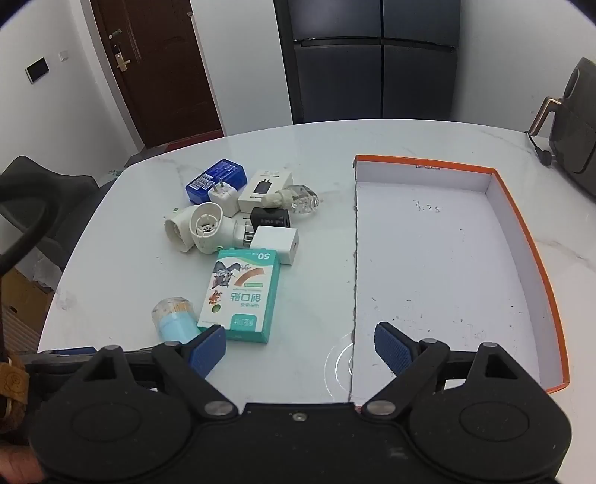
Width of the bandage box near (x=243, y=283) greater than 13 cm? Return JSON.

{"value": false}

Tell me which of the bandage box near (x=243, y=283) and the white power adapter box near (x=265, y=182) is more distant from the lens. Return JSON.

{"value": "white power adapter box"}

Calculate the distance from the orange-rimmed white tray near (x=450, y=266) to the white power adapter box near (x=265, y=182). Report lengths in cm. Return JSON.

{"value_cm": 27.0}

